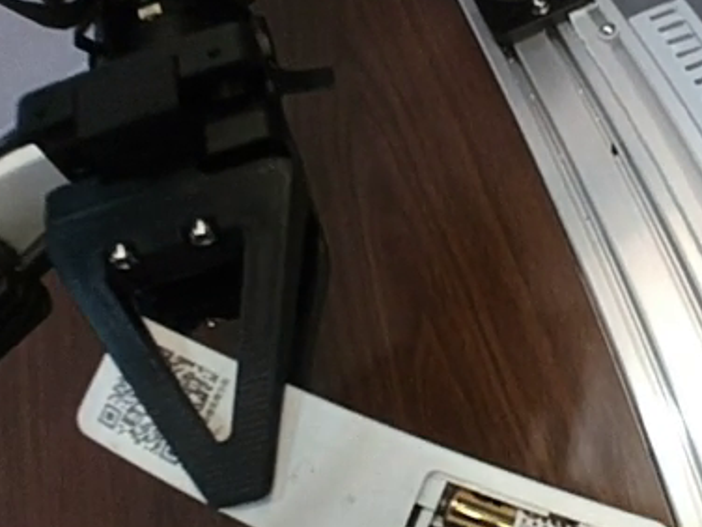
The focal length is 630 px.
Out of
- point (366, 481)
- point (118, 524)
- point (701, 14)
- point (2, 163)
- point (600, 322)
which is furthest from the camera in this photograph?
point (118, 524)

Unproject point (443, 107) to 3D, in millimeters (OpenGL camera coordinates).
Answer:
(56, 95, -372)

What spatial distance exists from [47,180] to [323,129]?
10.29 inches

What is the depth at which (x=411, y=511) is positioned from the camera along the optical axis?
0.439ft

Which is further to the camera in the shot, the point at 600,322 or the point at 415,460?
the point at 600,322

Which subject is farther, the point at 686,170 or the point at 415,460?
the point at 686,170

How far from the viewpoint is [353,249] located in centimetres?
36.2

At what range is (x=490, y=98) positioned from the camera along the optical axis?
359 mm

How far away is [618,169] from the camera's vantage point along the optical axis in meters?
0.303

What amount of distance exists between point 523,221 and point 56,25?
239 mm

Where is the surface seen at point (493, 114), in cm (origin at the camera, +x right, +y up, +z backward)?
(8.3, 8.7, -35.2)

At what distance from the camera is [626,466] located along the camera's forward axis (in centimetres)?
25.0

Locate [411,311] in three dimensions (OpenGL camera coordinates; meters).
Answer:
(0.032, -0.025, -0.330)

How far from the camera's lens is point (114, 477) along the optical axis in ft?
1.256

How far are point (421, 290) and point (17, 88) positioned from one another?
603 mm

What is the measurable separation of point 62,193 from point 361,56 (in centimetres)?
31.1

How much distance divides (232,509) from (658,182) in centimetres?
25.8

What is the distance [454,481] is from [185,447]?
62mm

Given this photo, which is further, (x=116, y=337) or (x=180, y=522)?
(x=180, y=522)

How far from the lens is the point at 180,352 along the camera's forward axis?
15.2 cm

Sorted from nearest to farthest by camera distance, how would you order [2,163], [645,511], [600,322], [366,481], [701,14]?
[366,481], [2,163], [645,511], [600,322], [701,14]

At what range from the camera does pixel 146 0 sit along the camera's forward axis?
176 mm

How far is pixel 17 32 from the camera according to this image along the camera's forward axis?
0.607 meters
